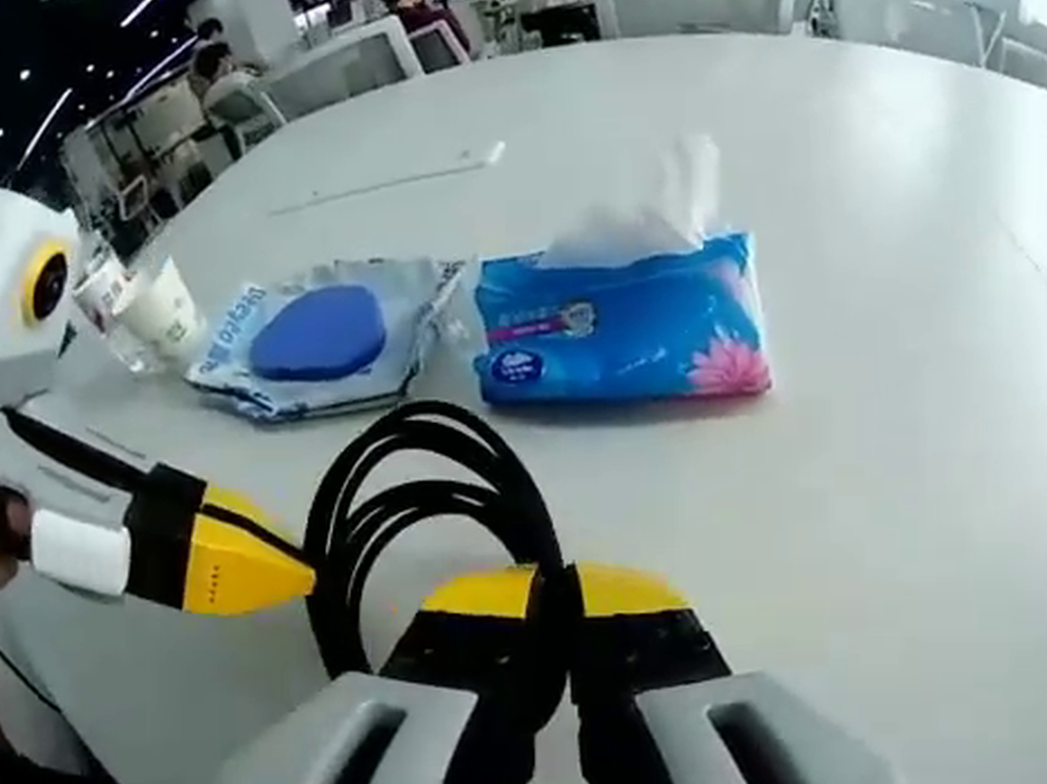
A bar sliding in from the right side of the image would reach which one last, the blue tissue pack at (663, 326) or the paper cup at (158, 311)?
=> the paper cup
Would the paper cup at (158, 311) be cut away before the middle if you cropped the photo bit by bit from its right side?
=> no
